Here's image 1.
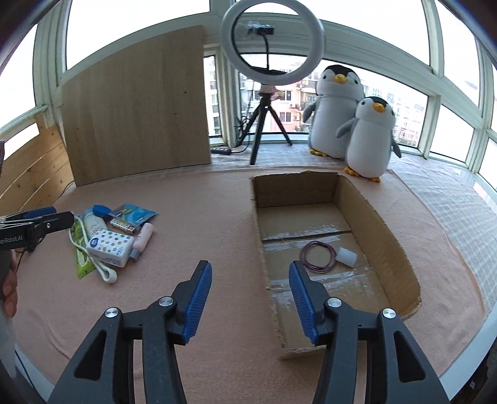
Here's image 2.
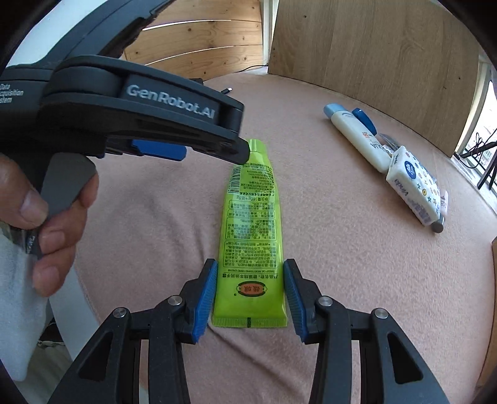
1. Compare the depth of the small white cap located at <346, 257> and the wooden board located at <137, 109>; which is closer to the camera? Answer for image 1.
I'd say the small white cap.
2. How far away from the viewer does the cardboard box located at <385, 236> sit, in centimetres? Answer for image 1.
The depth is 20.1 centimetres.
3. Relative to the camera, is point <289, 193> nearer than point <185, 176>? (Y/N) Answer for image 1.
Y
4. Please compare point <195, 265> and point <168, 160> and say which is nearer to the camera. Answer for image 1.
It looks like point <195, 265> is nearer.
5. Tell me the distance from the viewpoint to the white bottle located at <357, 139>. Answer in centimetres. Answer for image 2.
Somewhere near 17.9 centimetres.
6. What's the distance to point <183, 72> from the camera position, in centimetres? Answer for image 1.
Its depth is about 36.5 centimetres.
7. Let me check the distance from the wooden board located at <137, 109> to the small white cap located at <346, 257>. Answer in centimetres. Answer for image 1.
My estimate is 58.1 centimetres.
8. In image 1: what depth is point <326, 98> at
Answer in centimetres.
Approximately 42.6 centimetres.
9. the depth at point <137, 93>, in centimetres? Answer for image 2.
4.0 centimetres.
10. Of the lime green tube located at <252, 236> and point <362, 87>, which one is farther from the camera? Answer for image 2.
Looks like point <362, 87>.
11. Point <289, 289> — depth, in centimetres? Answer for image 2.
Roughly 9.6 centimetres from the viewpoint.
